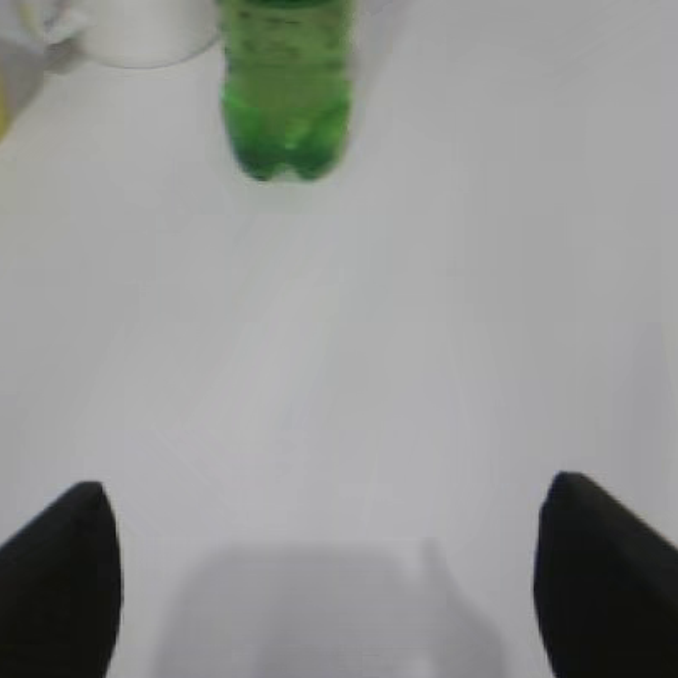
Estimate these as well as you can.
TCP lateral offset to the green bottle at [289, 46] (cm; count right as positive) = -1
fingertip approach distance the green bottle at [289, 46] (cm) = 20
